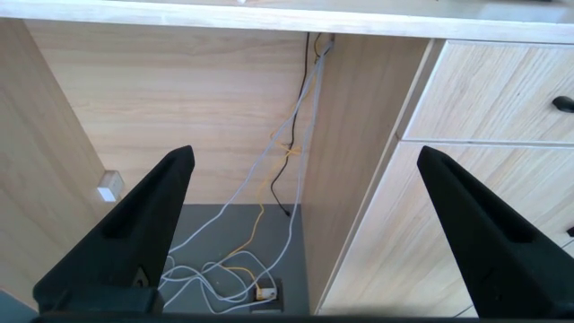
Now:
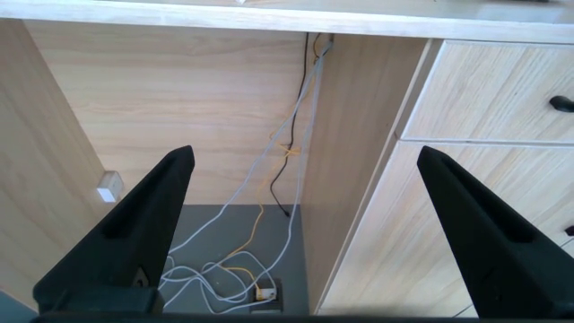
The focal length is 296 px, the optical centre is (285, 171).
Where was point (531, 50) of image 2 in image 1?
[534, 50]
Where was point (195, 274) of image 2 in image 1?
[195, 274]
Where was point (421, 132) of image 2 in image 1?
[422, 132]
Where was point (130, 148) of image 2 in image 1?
[130, 148]
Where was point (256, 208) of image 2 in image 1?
[256, 208]
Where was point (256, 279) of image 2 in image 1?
[256, 279]
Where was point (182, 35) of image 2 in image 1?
[183, 34]
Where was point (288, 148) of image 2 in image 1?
[288, 148]
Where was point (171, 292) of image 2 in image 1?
[171, 291]
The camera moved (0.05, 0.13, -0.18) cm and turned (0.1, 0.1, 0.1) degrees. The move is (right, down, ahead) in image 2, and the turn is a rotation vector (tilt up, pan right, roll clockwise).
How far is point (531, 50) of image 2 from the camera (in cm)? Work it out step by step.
Same point in image 1: (534, 50)
Lens distortion: small
Corrected for the turn = (534, 50) rotated by (-0.1, -0.1, -0.1) degrees = (533, 50)
Disparity in x = 533 - 531 = 2 px, too small to triangulate
Estimated depth: about 30.1 cm
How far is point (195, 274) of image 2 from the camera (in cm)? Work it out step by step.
Same point in image 1: (195, 274)
Lens distortion: small
Corrected for the turn = (195, 274) rotated by (-0.1, -0.1, -0.1) degrees = (195, 275)
Disparity in y = 275 - 274 = 1 px, too small to triangulate
Estimated depth: about 104.9 cm
